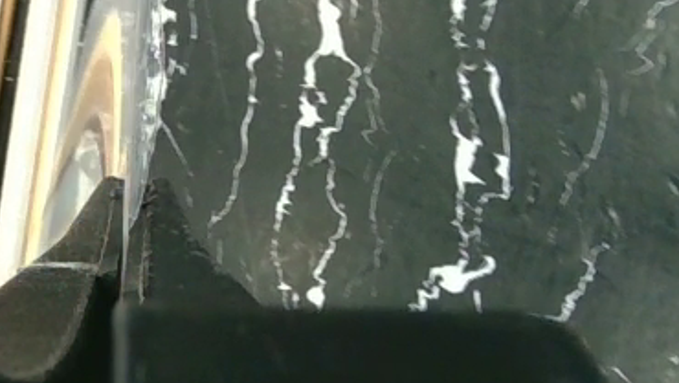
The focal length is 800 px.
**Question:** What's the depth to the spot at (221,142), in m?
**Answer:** Around 0.337 meters.

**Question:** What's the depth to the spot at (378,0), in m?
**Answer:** Around 0.293 meters.

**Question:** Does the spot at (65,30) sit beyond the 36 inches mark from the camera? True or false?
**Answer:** False.

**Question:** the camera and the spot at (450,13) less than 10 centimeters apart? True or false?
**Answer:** False.

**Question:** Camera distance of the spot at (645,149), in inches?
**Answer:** Around 9.8 inches.

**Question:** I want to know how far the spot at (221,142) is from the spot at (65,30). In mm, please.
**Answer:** Around 117 millimeters.

